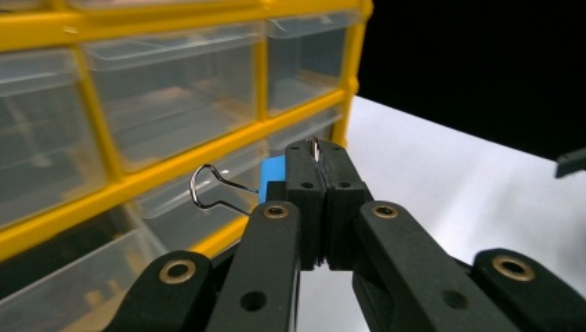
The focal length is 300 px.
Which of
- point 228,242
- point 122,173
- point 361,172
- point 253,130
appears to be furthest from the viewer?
point 361,172

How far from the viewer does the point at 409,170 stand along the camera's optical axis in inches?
16.71

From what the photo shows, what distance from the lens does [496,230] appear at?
338 millimetres

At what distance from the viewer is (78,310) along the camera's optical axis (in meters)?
0.18

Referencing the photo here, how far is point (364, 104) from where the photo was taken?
606 millimetres

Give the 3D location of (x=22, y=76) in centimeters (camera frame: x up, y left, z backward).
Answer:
(3.8, 11.5, -12.7)

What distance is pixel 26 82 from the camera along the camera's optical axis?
0.420ft

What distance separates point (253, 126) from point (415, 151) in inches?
12.26

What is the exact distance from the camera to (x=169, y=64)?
17.9 centimetres

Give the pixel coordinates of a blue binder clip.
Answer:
(272, 179)

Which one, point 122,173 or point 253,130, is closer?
point 122,173

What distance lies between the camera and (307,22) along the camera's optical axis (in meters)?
0.23

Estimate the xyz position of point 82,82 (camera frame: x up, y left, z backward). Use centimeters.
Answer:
(4.2, 10.5, -14.8)

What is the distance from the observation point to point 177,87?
19.0 centimetres

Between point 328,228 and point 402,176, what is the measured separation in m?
0.36

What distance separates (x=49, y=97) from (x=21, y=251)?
0.08 metres

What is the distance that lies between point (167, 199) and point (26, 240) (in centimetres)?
7.6

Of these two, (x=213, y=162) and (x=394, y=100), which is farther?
(x=394, y=100)
